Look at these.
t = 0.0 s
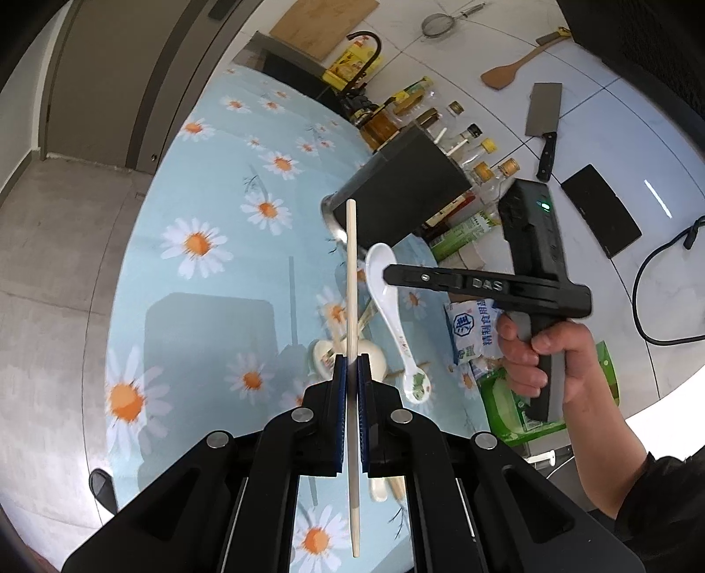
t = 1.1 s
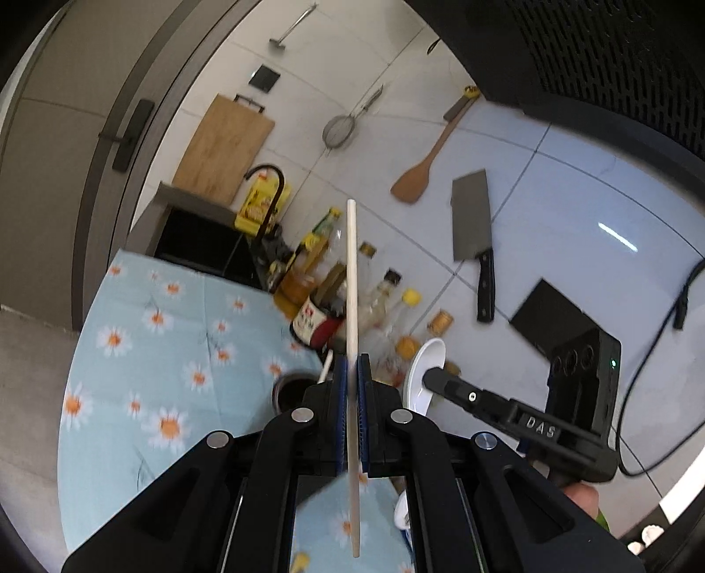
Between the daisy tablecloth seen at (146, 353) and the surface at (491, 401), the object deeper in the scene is the daisy tablecloth seen at (146, 353).
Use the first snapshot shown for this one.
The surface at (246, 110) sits 13.5 inches from the camera.
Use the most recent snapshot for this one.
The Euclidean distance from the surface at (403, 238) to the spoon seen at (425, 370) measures 17.0 inches.
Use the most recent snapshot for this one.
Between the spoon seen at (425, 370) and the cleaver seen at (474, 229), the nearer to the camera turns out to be the spoon.
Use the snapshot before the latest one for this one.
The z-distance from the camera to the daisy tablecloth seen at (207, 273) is 7.5 inches.
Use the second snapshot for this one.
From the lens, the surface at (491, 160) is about 17.9 inches away.
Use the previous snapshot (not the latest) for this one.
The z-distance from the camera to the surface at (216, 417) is 5.7 inches.
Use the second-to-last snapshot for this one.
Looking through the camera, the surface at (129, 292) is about 5.4 inches away.
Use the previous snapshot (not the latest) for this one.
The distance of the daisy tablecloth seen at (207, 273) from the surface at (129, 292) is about 2.6 inches.
